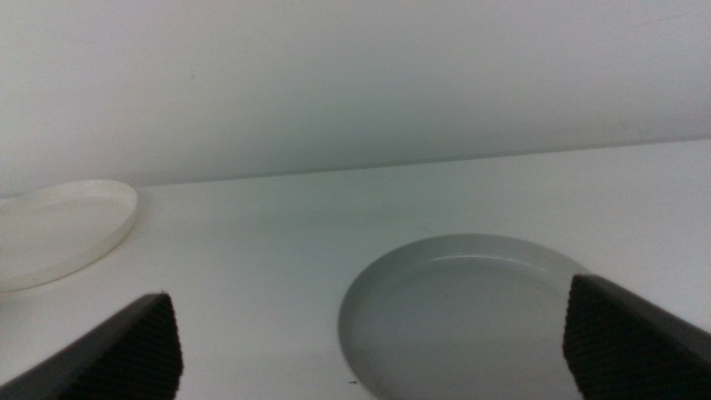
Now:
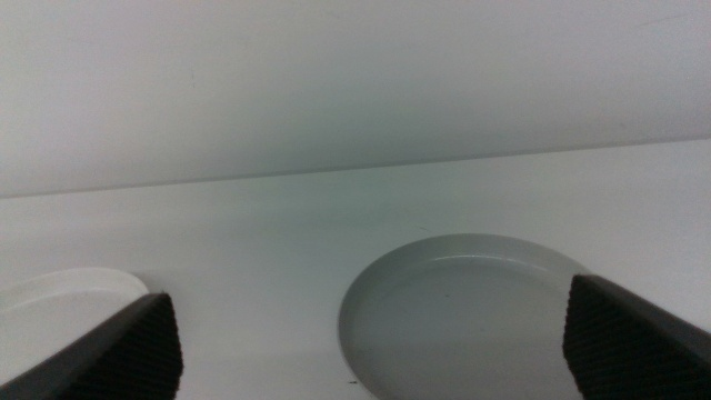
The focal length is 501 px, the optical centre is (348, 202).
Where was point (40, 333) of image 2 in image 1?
[36, 334]
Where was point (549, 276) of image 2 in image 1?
[549, 276]
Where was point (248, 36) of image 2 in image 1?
[246, 35]
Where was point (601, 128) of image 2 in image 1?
[599, 129]
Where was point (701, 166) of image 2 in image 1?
[699, 167]
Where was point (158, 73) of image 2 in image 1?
[155, 73]
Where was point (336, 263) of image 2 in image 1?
[335, 263]
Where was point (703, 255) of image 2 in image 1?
[703, 255]
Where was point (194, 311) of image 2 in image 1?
[192, 311]
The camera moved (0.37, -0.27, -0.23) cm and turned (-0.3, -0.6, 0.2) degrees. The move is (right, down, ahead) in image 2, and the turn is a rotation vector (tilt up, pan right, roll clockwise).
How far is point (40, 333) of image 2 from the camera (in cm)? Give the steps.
Match in image 1: (36, 334)
Lens distortion: small
Without the rotation = (36, 334) rotated by (0.3, 0.6, -0.2) degrees = (44, 331)
Shift in x = 44 - 40 = 4 px, too small to triangulate
Depth ≈ 38.8 cm
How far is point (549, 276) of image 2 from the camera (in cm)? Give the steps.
Match in image 1: (549, 276)
Lens distortion: small
Without the rotation = (549, 276) rotated by (0.3, 0.6, -0.2) degrees = (555, 273)
Shift in x = 555 - 549 = 6 px, too small to triangulate
Depth ≈ 39.5 cm
